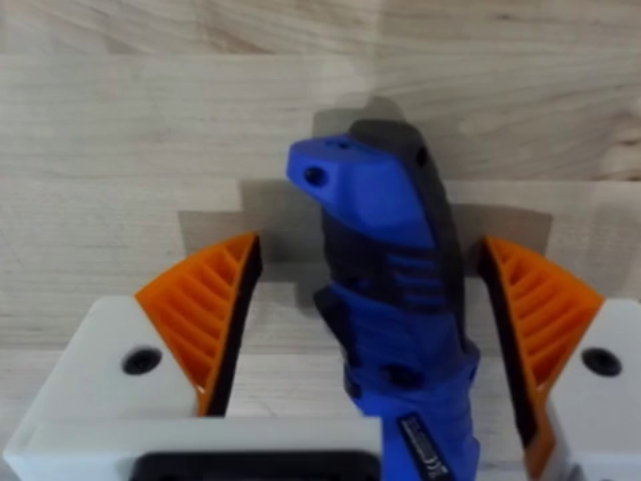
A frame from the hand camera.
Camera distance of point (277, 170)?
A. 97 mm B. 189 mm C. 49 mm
B. 189 mm
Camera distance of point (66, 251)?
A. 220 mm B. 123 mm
A. 220 mm
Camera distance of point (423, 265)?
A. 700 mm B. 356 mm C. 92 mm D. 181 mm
D. 181 mm
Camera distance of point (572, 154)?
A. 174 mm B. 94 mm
A. 174 mm
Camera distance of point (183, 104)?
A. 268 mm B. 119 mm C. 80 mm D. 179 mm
D. 179 mm
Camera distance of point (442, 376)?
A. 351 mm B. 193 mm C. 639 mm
B. 193 mm
